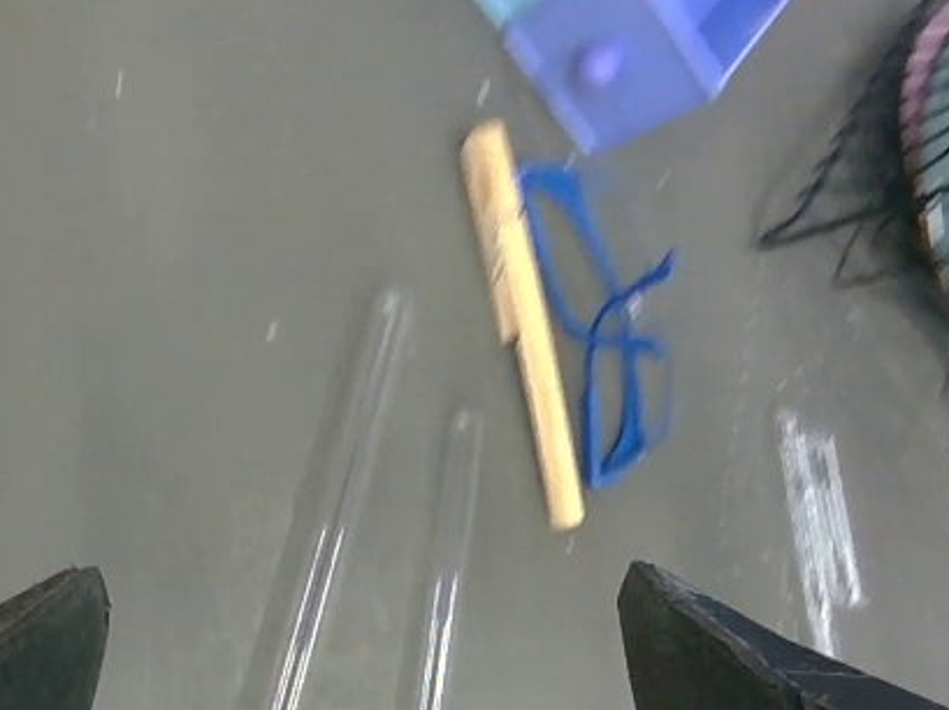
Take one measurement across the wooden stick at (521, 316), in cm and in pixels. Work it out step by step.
Actual size ≈ 17.9 cm
Opposite edges: (479, 126), (569, 526)
Size in the image = √((569 − 479)² + (526 − 126)²) = 410 px
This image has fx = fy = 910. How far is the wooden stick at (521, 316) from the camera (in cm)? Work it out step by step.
Distance = focal length × actual size / size in the image = 910 × 17.9 / 410 = 39.7 cm
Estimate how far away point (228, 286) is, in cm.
34.8
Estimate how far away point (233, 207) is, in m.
0.35
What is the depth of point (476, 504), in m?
0.39
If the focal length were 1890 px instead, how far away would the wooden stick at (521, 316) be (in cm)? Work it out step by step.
Distance = focal length × actual size / size in the image = 1890 × 17.9 / 410 = 82.5 cm
